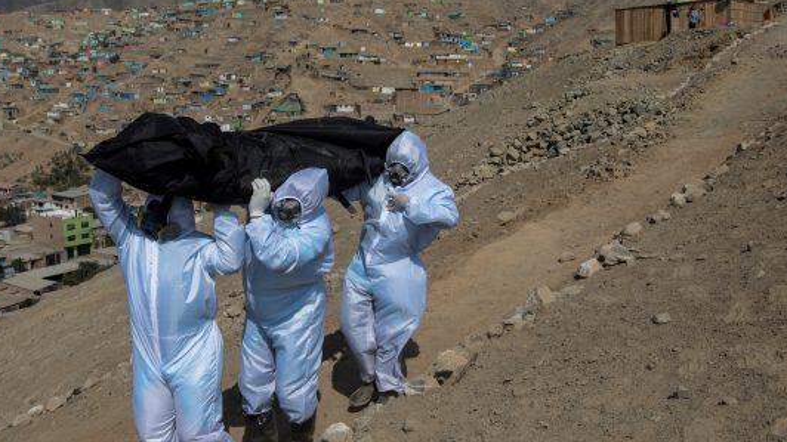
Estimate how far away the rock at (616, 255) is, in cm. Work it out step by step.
Edges: (596, 254), (634, 254)
Real span: about 24.8 cm
Span in pixels = 634 - 596 = 38 px
Focal length: about 760 px
Distance from the camera = focal length * real span / span in pixels = 760 * 24.8 / 38 = 496.0 cm
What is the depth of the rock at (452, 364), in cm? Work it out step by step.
Edges: (432, 364), (470, 364)
Real span: about 20.7 cm
Span in pixels = 470 - 432 = 38 px
Distance from the camera = focal length * real span / span in pixels = 760 * 20.7 / 38 = 414.0 cm
